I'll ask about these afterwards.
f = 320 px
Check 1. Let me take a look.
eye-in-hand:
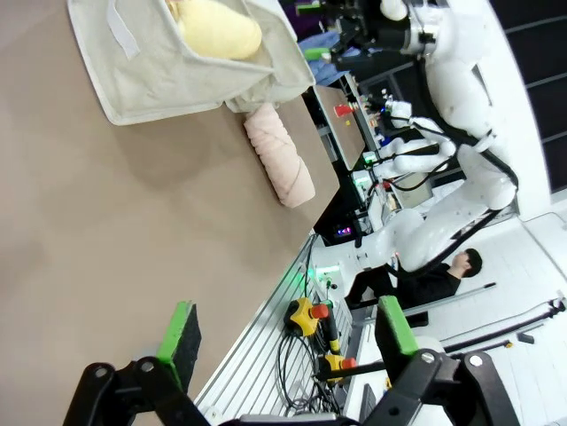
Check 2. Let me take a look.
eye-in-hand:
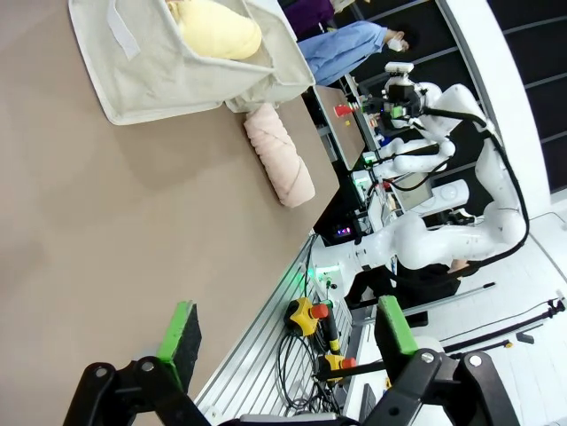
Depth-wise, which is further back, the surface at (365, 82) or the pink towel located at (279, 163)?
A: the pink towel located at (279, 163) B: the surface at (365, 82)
B
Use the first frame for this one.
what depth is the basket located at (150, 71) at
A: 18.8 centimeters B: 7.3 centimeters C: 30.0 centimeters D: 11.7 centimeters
C
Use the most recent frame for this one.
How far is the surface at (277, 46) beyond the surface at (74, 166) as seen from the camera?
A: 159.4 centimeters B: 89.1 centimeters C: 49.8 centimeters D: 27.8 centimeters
C
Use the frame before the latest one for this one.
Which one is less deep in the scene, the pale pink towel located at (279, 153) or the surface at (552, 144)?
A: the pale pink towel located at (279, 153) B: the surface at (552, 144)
A
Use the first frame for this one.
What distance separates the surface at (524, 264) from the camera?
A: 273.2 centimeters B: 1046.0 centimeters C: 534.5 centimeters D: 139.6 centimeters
A
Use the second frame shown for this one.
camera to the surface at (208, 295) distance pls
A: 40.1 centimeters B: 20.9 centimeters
A
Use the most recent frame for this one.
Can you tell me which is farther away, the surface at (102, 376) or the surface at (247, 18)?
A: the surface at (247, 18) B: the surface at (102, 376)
A
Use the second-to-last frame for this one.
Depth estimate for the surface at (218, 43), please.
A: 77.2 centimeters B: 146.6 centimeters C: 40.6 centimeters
C
